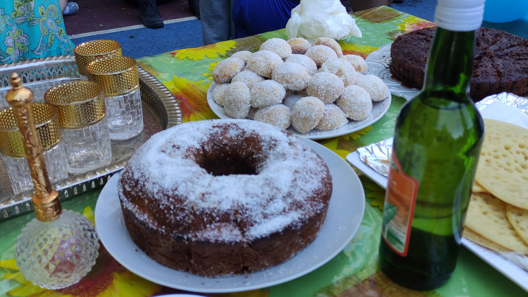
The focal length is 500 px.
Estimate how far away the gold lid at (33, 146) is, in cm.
38.9
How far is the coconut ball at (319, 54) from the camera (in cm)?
75.9
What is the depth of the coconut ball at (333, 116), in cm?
63.1
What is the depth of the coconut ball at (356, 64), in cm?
77.2
